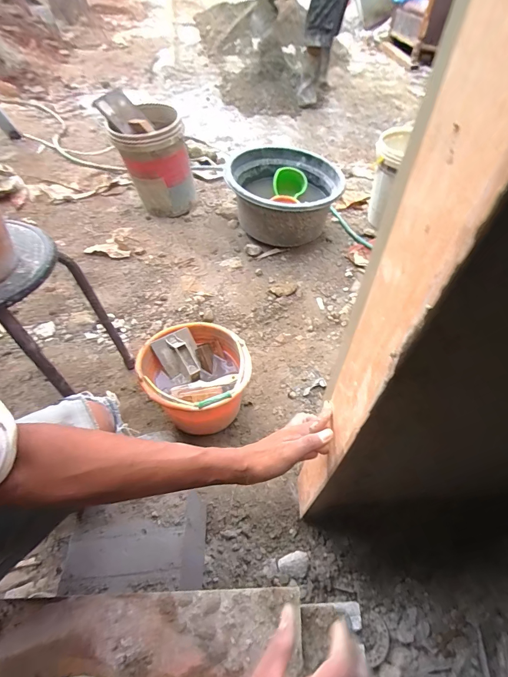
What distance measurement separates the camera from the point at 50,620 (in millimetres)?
485

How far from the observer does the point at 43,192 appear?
71.91 inches

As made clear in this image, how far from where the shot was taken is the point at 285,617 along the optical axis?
1.001 ft

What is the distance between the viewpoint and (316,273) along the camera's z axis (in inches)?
57.28

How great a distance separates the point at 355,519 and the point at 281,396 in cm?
41.8

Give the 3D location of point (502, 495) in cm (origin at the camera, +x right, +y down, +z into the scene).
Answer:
(63.2, 39.6, 73.6)

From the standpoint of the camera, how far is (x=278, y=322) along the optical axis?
1.282 metres

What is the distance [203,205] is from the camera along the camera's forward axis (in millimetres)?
1828

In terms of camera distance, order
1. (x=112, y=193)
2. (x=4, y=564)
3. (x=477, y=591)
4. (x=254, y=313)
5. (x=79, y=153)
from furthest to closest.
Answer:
(x=79, y=153)
(x=112, y=193)
(x=254, y=313)
(x=477, y=591)
(x=4, y=564)

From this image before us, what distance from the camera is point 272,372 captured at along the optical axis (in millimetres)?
1135

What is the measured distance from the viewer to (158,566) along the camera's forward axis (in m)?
0.563

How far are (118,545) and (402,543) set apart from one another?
25.98 inches

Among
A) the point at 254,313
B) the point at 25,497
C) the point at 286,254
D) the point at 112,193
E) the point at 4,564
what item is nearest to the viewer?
the point at 25,497

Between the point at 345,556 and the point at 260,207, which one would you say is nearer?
the point at 345,556

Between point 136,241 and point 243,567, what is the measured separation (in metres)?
1.383

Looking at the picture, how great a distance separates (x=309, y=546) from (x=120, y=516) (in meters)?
0.445

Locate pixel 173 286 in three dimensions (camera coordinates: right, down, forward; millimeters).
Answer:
(-301, -199, 1409)

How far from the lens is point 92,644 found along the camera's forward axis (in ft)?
1.515

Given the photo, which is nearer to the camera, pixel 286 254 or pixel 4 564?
pixel 4 564

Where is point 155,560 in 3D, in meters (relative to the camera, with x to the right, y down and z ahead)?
(-0.163, 0.384, 0.569)

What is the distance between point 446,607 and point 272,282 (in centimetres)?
117.6

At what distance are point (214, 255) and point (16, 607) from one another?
1298 mm

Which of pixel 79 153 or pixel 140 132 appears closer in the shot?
pixel 140 132
